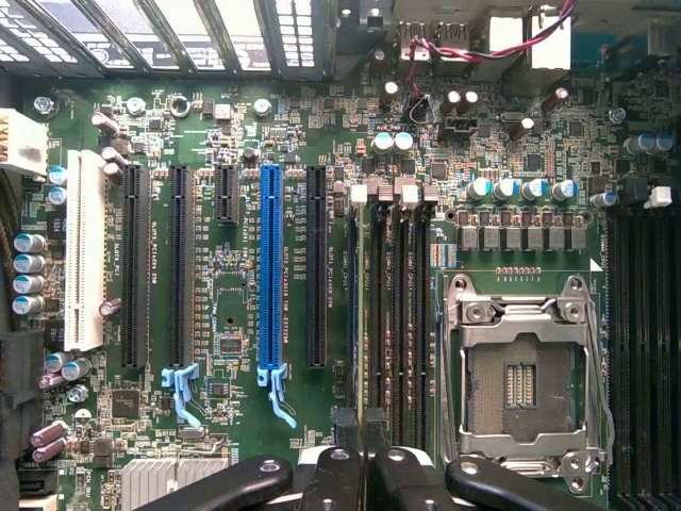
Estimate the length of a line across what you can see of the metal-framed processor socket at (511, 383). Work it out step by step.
Real size ≈ 7.2 cm
Edges: (446, 383), (596, 383)
Size in pixels = 596 - 446 = 150 px
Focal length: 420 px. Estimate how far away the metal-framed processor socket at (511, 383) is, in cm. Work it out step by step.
Depth = focal length × real size / size in pixels = 420 × 7.2 / 150 = 20.2 cm
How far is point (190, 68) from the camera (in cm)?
18.9
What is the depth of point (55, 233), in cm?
19.2
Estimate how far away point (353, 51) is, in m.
0.195
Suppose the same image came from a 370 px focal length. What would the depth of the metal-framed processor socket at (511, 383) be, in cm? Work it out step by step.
Depth = focal length × real size / size in pixels = 370 × 7.2 / 150 = 17.8 cm
